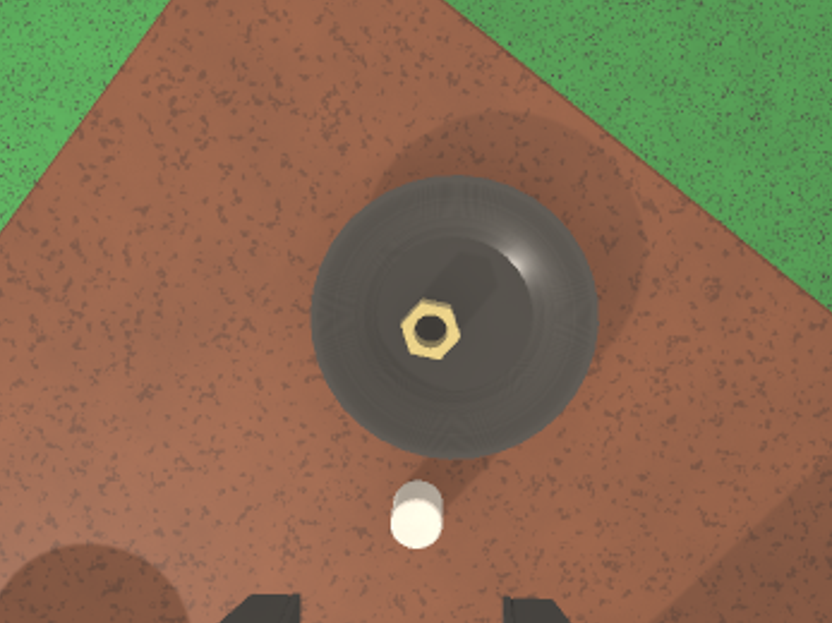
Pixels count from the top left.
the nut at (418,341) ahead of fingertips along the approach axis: 9.7 inches
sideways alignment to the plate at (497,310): right: 1.1 inches
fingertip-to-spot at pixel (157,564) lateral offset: left: 5.9 inches
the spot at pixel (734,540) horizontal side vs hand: right
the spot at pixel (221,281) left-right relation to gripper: left
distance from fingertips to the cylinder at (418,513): 10.1 inches
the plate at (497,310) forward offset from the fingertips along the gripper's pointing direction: 10.2 inches
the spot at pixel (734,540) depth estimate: 15.8 inches
